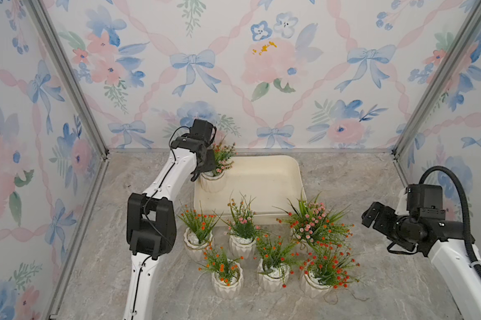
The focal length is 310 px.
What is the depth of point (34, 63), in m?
0.871
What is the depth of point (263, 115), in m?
1.140
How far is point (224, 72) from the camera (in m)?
1.016
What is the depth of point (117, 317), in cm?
83.7
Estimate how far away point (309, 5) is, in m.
0.859
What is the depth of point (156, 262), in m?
0.654
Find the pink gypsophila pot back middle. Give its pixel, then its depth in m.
(241, 228), 0.884 m
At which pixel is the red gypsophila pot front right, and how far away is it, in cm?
(328, 266), 77.5 cm
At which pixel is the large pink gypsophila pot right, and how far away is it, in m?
(311, 223), 0.851 m
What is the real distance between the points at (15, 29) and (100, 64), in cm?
24.2
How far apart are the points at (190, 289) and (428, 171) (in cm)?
68.0
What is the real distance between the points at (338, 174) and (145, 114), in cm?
75.3
